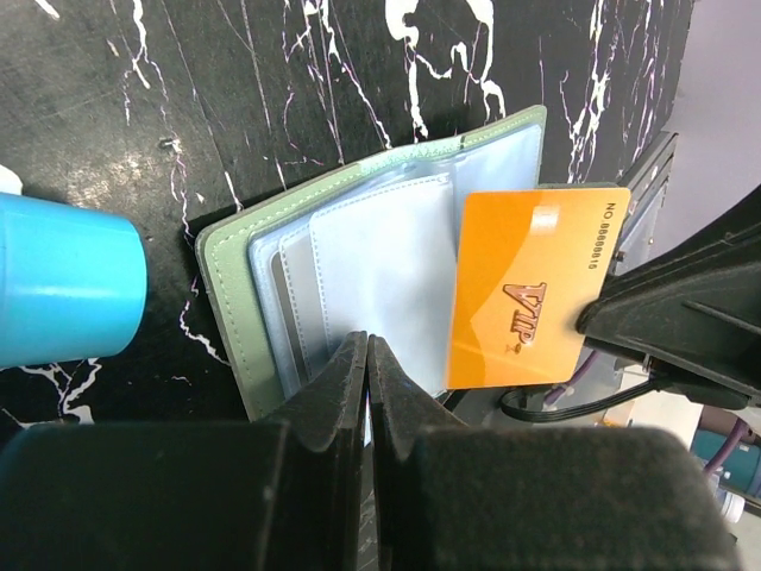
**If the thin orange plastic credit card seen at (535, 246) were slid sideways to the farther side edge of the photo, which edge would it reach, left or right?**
left

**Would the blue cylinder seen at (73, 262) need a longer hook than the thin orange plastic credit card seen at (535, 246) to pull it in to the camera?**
no

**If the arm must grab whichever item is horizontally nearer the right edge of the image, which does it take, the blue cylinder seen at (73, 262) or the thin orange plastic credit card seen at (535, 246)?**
the thin orange plastic credit card

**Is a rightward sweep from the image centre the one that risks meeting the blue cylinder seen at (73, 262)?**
no

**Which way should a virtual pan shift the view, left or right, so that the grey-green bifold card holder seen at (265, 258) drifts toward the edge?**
right

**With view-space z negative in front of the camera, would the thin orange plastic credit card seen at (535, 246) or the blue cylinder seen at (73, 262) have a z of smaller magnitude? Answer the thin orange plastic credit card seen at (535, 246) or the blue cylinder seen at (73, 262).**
the blue cylinder

